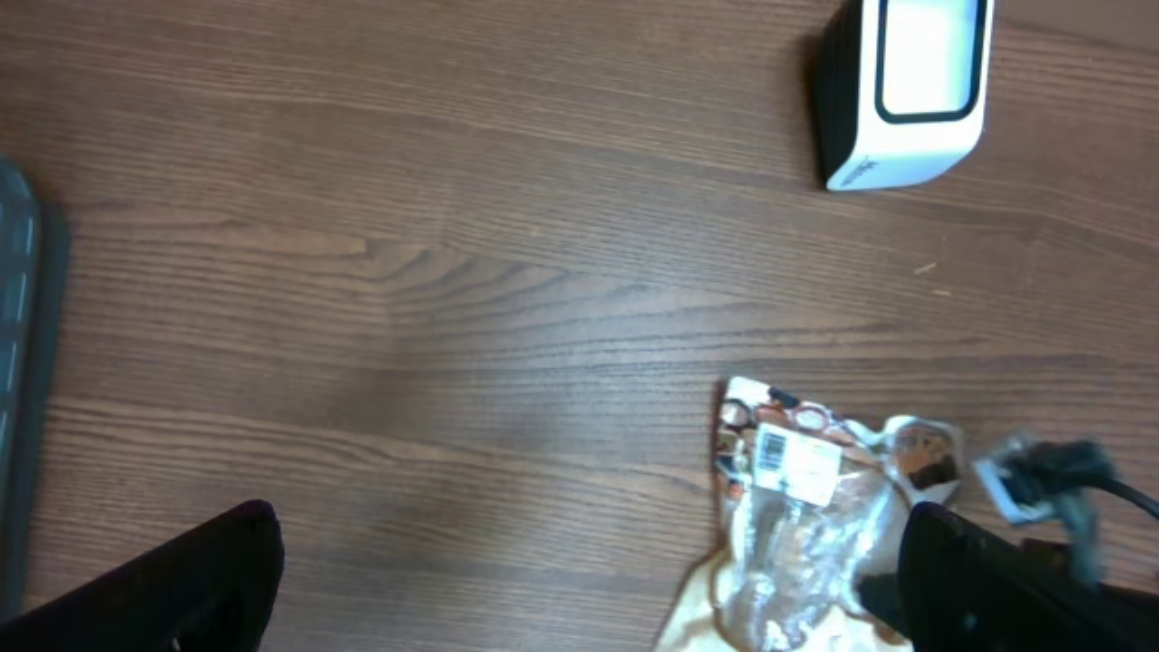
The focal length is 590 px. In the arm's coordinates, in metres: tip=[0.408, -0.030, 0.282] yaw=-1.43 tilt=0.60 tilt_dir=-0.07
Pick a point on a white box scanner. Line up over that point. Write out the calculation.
White box scanner: pixel (902, 62)
Spot straight below the gripper: (515, 438)
Gap right in the picture ≈ 0.229 m
Gap up in the picture ≈ 0.234 m
Picture right, in the arm's axes = (cos(yaw), sin(yaw)) = (cos(-1.43), sin(-1.43)) = (0.140, -0.990)
Picture up, in the arm's axes = (-sin(yaw), cos(yaw)) = (0.990, 0.140)
Move = gap right * picture right + gap up * picture up = 0.229 * (0.140, -0.990) + 0.234 * (0.990, 0.140) = (0.264, -0.194) m
New position = tip + move = (0.408, -0.030) + (0.264, -0.194) = (0.672, -0.224) m
Length of the move = sqrt(0.264^2 + (-0.194)^2) = 0.328 m
Lined up before moving (within 0.02 m)? 0.328 >= 0.02, so no
